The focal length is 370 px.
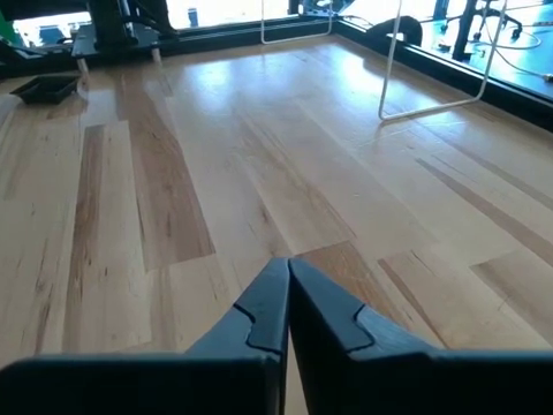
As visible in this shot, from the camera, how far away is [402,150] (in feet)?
1.087

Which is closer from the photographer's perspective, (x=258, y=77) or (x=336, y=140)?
(x=336, y=140)

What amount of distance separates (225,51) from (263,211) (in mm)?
415

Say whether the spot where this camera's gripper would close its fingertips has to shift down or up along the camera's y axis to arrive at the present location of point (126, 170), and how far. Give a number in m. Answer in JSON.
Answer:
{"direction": "up", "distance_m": 0.050}

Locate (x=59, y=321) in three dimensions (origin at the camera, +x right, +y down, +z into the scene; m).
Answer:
(-0.115, 0.060, 0.193)

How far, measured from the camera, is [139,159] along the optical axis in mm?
326

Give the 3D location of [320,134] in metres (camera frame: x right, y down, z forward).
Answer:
(0.041, -0.069, 0.358)

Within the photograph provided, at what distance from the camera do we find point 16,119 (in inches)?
15.87

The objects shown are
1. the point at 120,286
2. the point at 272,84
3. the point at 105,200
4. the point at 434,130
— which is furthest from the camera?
the point at 272,84

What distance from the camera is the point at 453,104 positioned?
16.01 inches

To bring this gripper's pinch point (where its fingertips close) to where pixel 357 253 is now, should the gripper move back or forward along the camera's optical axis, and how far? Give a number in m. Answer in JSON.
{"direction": "forward", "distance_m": 0.122}

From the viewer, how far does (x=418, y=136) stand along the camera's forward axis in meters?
0.350

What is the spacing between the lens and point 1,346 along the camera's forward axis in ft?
0.590

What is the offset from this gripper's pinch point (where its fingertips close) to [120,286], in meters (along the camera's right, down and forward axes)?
(-0.095, 0.027, 0.102)

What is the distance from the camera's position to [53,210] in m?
0.269

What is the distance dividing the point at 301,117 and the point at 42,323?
293 millimetres

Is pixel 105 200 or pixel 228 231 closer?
pixel 228 231

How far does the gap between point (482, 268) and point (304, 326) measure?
17.7cm

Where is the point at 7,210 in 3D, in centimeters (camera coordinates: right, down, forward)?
(-20.2, 0.2, 26.9)

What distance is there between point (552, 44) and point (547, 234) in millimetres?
4082

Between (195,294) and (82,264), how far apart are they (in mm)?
78

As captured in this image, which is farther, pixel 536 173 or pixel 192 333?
pixel 536 173

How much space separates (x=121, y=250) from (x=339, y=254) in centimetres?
13.7

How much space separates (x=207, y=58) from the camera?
56.4 centimetres

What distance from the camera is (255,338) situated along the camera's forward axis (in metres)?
0.062

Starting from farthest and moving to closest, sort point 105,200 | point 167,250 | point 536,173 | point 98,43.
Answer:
point 98,43 → point 536,173 → point 105,200 → point 167,250

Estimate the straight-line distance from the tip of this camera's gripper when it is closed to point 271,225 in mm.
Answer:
145
